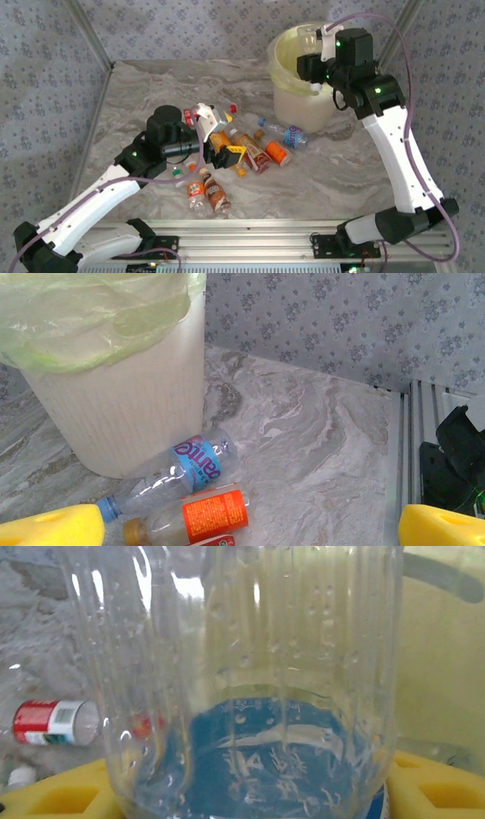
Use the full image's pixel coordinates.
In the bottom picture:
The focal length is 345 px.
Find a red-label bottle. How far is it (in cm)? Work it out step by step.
Location: (52, 723)
Edges: (55, 701), (55, 744)
Size in the image = 744 - 701 = 43 px
Physical size: about 5.9 cm
Distance from the camera = focal length * physical size / size in the image = 345 * 5.9 / 43 = 47.3 cm
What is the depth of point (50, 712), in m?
0.475
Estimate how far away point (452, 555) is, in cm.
29.3
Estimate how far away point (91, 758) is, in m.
0.497
